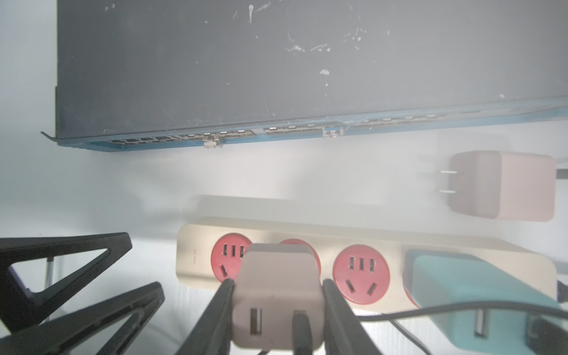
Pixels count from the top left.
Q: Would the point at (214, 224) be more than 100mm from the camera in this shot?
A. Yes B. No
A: A. Yes
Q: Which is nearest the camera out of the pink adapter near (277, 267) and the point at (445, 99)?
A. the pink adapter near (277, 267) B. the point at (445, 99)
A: A. the pink adapter near (277, 267)
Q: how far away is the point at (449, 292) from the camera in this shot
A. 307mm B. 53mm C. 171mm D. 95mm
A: D. 95mm
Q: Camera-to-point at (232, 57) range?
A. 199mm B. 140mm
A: B. 140mm
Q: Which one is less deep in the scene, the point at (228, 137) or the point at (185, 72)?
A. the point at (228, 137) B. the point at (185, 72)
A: B. the point at (185, 72)
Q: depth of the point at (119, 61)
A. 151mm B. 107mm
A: A. 151mm
